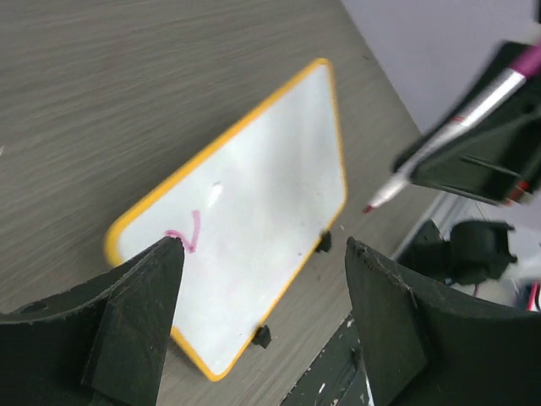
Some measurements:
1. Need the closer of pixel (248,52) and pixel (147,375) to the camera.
Pixel (147,375), I think.
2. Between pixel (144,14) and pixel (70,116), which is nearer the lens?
Pixel (70,116) is nearer the lens.
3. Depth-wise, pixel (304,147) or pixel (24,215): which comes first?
Pretty sure it's pixel (24,215).
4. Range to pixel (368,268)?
Maybe 4.6 inches.
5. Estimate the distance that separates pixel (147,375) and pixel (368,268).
Roughly 3.1 inches in a straight line.
